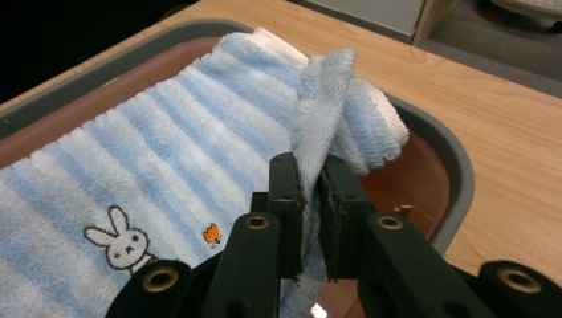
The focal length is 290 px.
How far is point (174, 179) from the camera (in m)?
0.138
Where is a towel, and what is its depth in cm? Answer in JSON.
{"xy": [129, 195], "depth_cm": 12.5}
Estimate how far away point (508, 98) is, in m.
0.256
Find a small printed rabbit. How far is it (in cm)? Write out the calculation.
Location: (125, 241)
Endpoints: (106, 256), (137, 229)
Size in the image = √((137 − 106)² + (256 − 229)²) = 41 px
Physical size ≈ 1.6 cm
Distance from the camera = focal length × physical size ÷ size in the image = 290 × 1.6 ÷ 41 = 11.3 cm
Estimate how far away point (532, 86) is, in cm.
108.4
